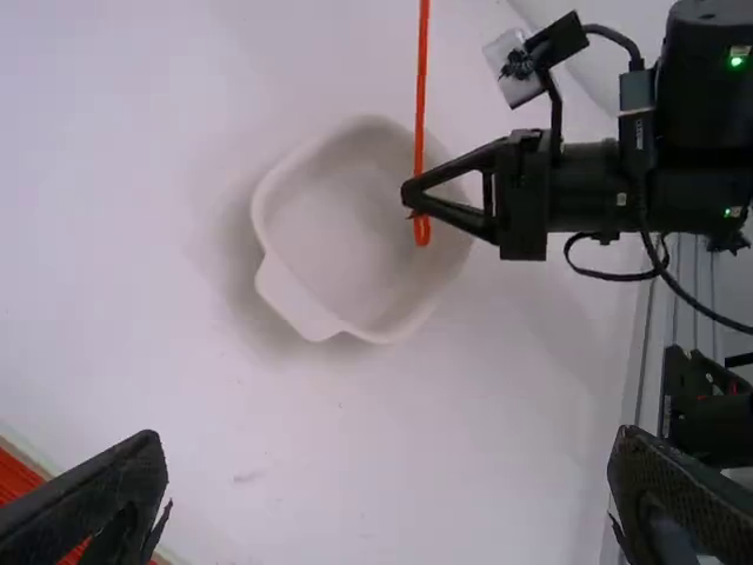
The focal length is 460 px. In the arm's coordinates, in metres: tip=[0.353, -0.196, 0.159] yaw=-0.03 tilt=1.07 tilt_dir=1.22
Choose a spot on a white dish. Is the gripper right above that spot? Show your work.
White dish: pixel (331, 252)
Spot straight below the gripper: (205, 515)
Error right in the image: about 0.057 m
Error up in the image: about 0.182 m
Image right, in the arm's axes = (cos(yaw), sin(yaw)) = (cos(-0.03), sin(-0.03)) = (1.000, -0.030)
Image up, in the arm's axes = (-sin(yaw), cos(yaw)) = (0.030, 1.000)
Move = error right * image right + error up * image up = 0.057 * (1.000, -0.030) + 0.182 * (0.030, 1.000) = (0.062, 0.180) m
Goal = tip + move = (0.353, -0.196) + (0.062, 0.180) = (0.415, -0.016) m
Length of the move = sqrt(0.062^2 + 0.180^2) = 0.190 m
Lined up (within 0.02 m)? 0.190 >= 0.02, so no
